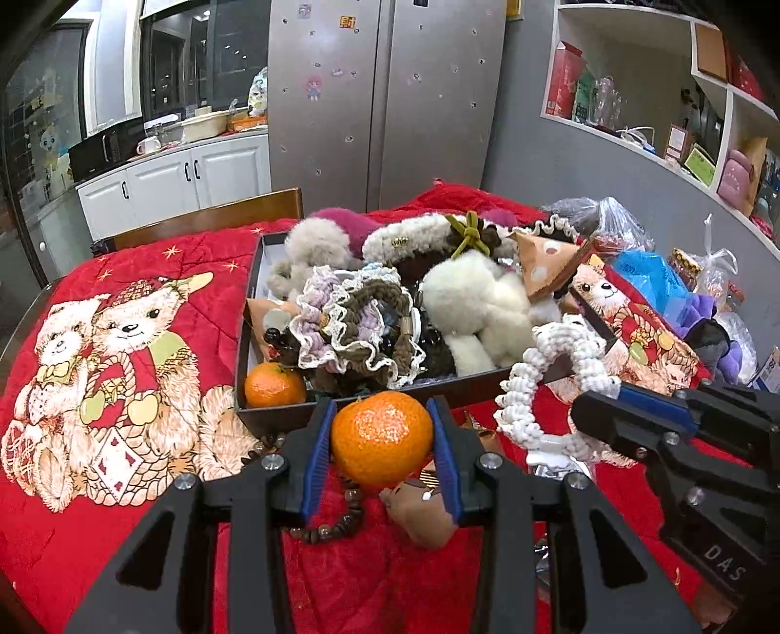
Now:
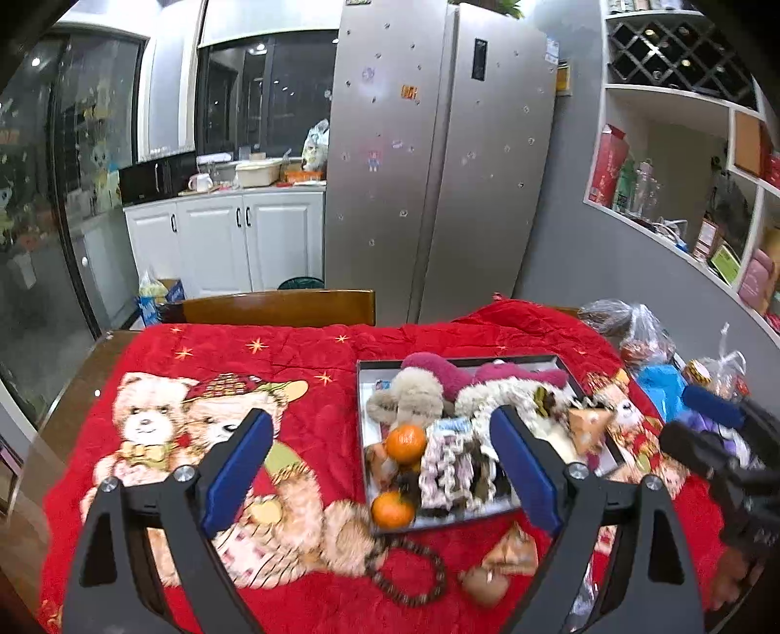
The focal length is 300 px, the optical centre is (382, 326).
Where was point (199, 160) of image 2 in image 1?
[146, 125]
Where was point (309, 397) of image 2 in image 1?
[212, 285]
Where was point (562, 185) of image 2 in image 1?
[517, 103]
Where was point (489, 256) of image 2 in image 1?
[445, 178]
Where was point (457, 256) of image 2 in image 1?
[410, 179]
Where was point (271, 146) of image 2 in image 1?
[217, 100]
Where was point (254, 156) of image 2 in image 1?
[200, 111]
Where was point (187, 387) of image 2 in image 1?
[100, 301]
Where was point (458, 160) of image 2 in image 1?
[404, 82]
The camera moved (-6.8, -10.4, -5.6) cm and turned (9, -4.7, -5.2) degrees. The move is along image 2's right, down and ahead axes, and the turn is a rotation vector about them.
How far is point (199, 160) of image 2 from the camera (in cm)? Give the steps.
In image 1: (146, 125)
Lens distortion: too large to triangulate
Depth ≈ 145.1 cm
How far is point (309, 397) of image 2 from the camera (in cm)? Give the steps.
In image 1: (212, 285)
Lens distortion: too large to triangulate
Depth ≈ 36.5 cm
